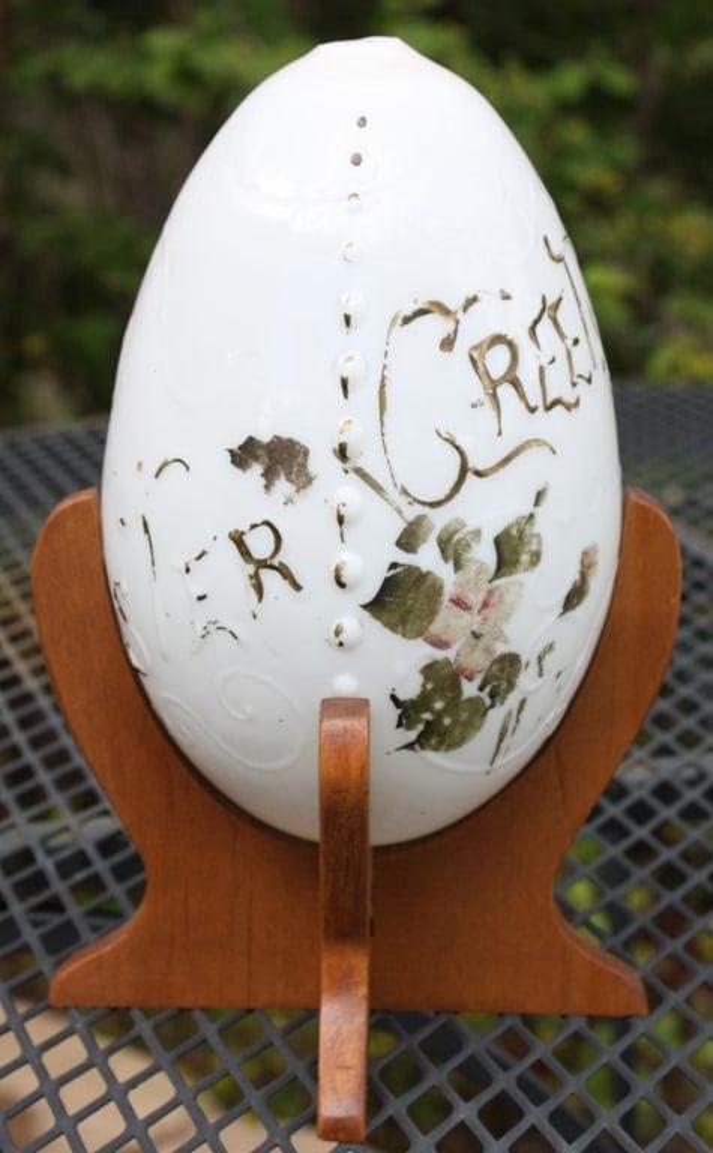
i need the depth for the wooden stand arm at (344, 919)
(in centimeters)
approximately 31.9 centimeters
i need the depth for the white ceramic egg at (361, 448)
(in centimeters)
approximately 29.8 centimeters
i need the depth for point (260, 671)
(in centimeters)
approximately 31.2 centimeters
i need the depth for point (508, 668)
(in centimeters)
approximately 31.7 centimeters
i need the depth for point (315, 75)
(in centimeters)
approximately 31.1 centimeters
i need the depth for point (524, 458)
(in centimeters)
approximately 30.9 centimeters
